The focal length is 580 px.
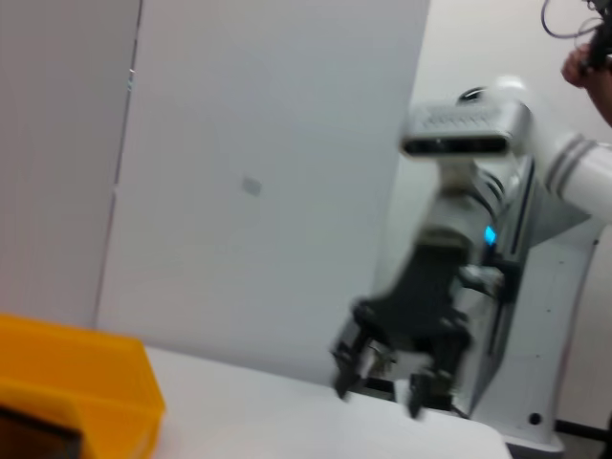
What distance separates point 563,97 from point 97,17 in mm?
2362

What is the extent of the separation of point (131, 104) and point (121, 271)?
249 mm

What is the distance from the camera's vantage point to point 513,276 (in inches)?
80.29

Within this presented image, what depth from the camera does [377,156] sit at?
831mm

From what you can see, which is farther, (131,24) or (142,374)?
(131,24)

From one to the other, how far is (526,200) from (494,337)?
49.6cm

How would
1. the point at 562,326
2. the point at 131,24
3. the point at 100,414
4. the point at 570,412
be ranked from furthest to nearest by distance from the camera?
the point at 570,412
the point at 562,326
the point at 131,24
the point at 100,414

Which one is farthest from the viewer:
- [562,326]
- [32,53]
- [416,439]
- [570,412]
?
[570,412]

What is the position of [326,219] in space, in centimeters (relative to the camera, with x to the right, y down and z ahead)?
(3.9, -1.8, 84.8)

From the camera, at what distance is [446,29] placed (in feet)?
8.544

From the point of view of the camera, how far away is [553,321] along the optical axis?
6.722 feet

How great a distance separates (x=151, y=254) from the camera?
88.0 cm

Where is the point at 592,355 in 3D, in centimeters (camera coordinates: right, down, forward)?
(145.6, 61.5, 292.8)

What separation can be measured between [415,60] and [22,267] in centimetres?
57.3

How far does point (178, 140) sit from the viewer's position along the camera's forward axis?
0.854m

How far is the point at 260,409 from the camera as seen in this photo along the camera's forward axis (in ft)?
2.355

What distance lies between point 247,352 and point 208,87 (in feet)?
1.302

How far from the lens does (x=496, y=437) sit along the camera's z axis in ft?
2.491

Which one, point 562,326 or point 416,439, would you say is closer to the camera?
point 416,439

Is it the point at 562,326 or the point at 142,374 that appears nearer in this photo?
the point at 142,374

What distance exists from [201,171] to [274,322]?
251mm

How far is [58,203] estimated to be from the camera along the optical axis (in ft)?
2.376

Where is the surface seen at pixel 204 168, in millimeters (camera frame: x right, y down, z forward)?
(-140, -93, 855)
